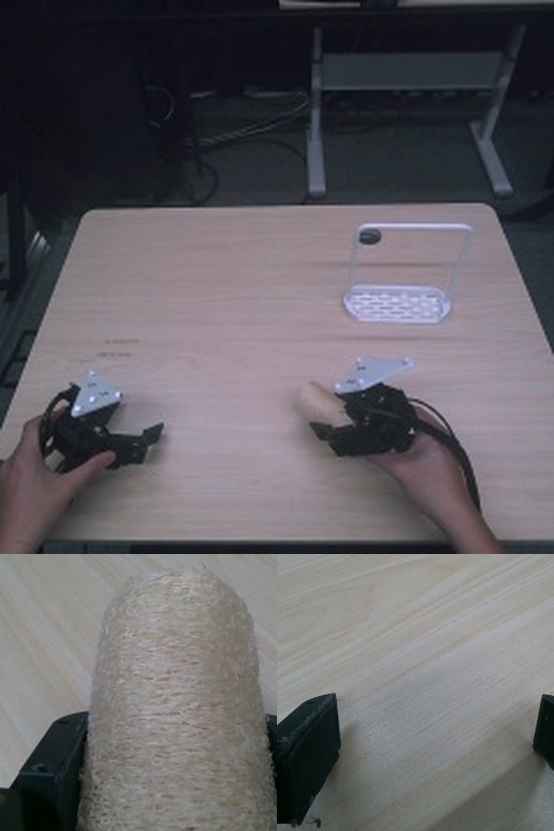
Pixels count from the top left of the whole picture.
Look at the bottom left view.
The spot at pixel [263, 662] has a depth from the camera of 6.5 inches.
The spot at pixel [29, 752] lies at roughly 5.8 inches from the camera.
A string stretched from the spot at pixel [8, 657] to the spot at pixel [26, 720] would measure 1.5 inches.
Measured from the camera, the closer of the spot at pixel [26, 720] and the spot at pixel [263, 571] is the spot at pixel [26, 720].
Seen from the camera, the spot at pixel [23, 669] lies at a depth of 6.7 inches.
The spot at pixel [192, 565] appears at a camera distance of 7.8 inches.
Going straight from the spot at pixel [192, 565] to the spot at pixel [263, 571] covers 1.5 inches.
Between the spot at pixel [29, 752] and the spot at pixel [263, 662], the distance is 4.4 inches.
